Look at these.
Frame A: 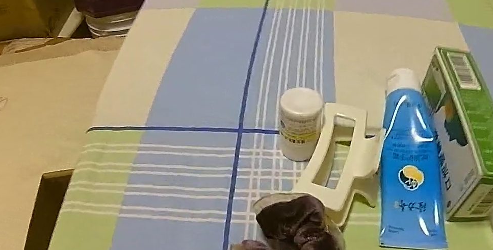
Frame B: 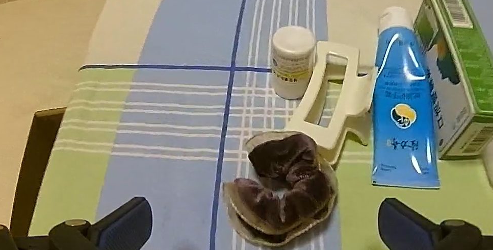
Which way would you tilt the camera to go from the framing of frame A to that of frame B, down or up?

down

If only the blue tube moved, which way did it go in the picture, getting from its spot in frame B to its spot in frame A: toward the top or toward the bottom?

toward the bottom

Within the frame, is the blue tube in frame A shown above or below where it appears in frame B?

below

